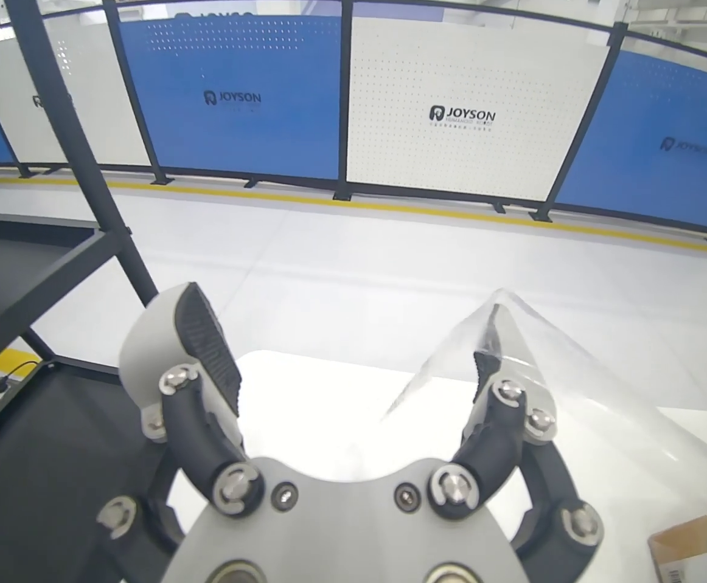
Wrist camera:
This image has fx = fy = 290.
- Who is nearer to the camera, the point at column 602, row 228 or the point at column 345, row 307?
- The closer one is the point at column 345, row 307.
- depth of the point at column 446, row 198
Give it in m.
- Estimated at 2.22 m.
- What margin of depth does the point at column 262, row 171 have over the point at column 282, row 232 (m)?
- The point at column 262, row 171 is 0.41 m farther back.
- how far apart the point at column 262, row 171 and the point at column 426, row 69
Give it in m.
- My estimate is 1.31 m.
